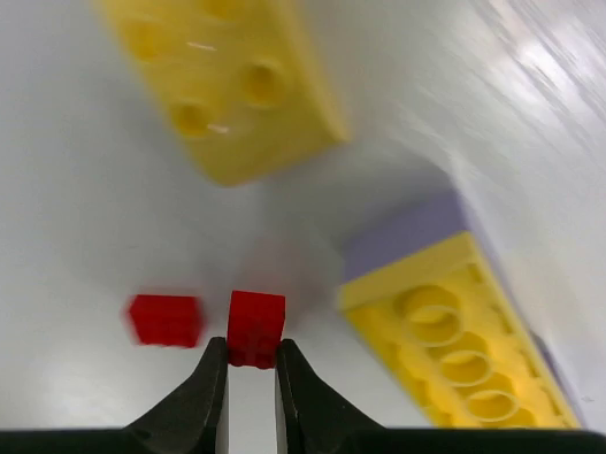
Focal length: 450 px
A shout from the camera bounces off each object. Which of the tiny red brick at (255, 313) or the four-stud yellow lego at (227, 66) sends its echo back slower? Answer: the tiny red brick
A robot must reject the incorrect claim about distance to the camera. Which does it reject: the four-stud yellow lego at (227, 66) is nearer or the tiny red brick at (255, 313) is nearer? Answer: the tiny red brick is nearer
